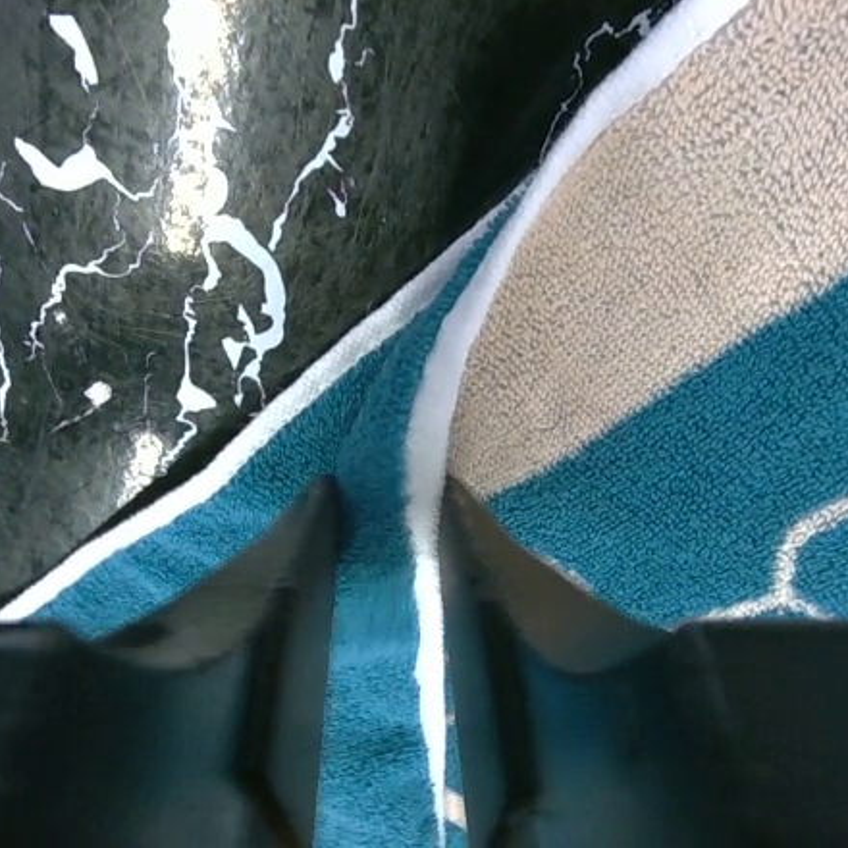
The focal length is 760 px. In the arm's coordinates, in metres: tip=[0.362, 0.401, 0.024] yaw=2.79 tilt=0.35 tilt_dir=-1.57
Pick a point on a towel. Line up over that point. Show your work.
Towel: pixel (704, 361)
Where the gripper would land: (384, 491)
Error right in the image ≈ 0.055 m
Error up in the image ≈ 0.033 m
Image right, in the arm's axes = (cos(yaw), sin(yaw)) = (cos(2.79), sin(2.79)) = (-0.939, 0.344)
Image up, in the arm's axes = (-sin(yaw), cos(yaw)) = (-0.344, -0.939)
Move = error right × image right + error up × image up = 0.055 × (-0.939, 0.344) + 0.033 × (-0.344, -0.939) = (-0.063, -0.012) m
New position = tip + move = (0.362, 0.401) + (-0.063, -0.012) = (0.299, 0.389) m
Distance to move = √((-0.063)² + (-0.012)²) = 0.064 m
Lined up to begin with (within 0.02 m)? 0.064 ≥ 0.02, so no
